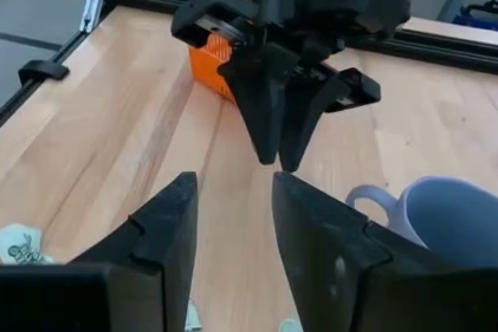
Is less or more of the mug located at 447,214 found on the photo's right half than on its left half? More.
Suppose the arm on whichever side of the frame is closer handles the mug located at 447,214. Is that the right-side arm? Yes.
